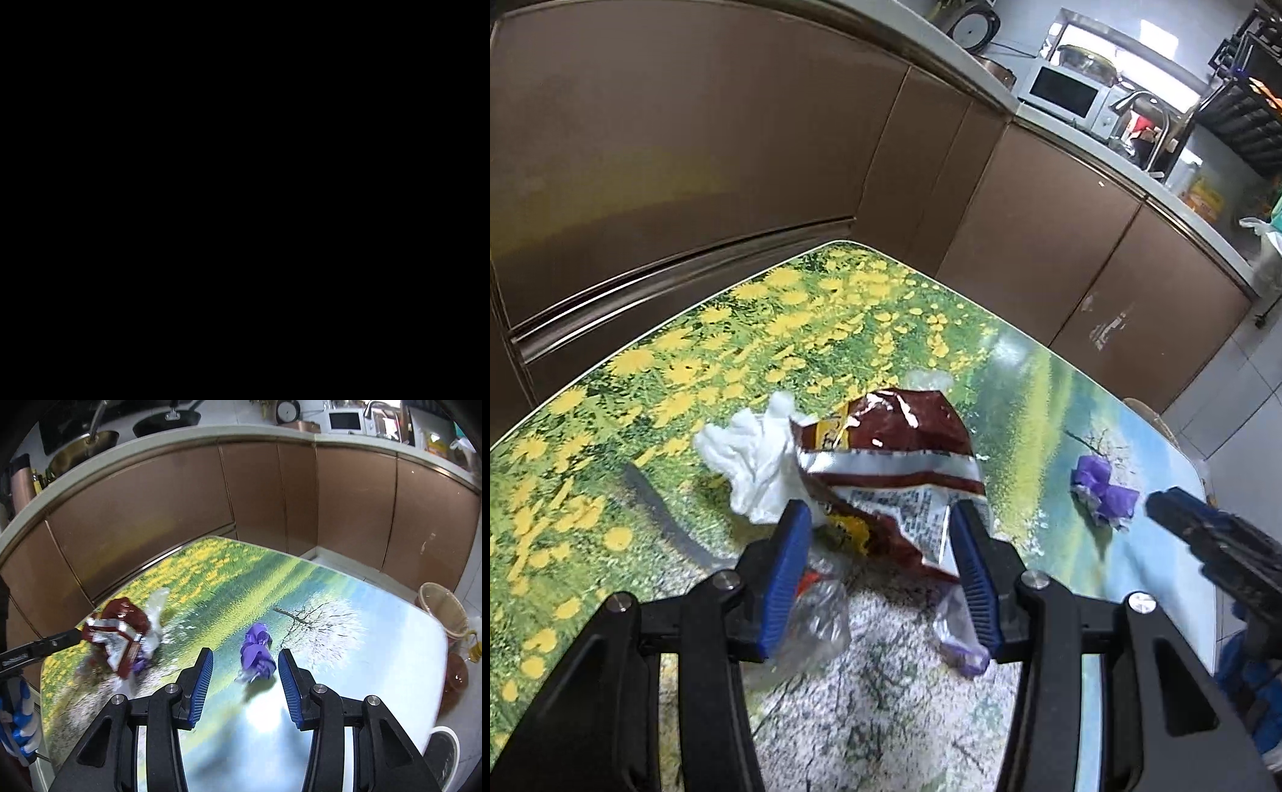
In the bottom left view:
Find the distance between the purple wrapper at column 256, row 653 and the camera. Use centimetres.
15.9 centimetres

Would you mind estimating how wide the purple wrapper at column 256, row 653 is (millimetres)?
28 millimetres

